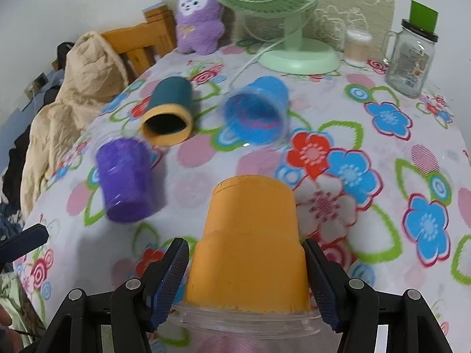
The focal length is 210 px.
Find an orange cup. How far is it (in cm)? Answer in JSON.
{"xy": [248, 260], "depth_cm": 8.1}
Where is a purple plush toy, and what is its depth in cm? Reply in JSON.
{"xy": [199, 28], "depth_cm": 37.2}
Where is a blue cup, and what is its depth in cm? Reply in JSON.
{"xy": [254, 112], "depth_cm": 26.7}
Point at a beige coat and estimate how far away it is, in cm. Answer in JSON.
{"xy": [96, 76], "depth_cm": 49.1}
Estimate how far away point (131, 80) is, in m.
0.681
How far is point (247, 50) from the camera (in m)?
0.410
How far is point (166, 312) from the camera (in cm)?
7.2
